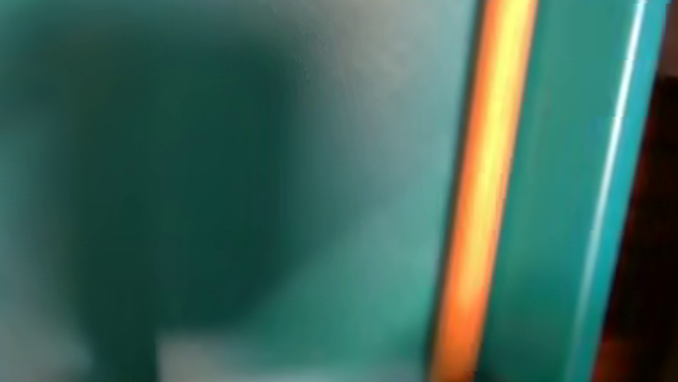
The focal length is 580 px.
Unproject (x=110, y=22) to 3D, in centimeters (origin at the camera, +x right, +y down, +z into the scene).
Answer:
(-3.5, -2.6, 8.7)

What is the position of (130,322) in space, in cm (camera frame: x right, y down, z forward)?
(-3.5, 2.2, 9.5)

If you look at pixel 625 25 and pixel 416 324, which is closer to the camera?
pixel 625 25

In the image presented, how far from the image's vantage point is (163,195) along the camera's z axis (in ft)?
0.303

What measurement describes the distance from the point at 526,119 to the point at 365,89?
0.085 feet

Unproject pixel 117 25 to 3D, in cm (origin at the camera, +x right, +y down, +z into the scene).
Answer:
(-3.4, -2.5, 8.7)

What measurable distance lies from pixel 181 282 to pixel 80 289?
0.054 feet

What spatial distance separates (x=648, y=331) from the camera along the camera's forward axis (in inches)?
4.21

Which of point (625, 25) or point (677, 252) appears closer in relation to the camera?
point (625, 25)

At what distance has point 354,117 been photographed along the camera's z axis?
9.4 cm

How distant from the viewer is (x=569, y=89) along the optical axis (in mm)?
87

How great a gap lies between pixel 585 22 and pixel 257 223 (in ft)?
0.192

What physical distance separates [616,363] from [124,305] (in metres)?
0.090

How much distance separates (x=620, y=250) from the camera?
10.3cm

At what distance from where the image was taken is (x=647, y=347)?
10.8 cm

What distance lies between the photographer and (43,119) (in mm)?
88

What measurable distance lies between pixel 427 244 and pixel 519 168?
20 mm

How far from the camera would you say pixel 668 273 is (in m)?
0.105

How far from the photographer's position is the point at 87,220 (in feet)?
0.298
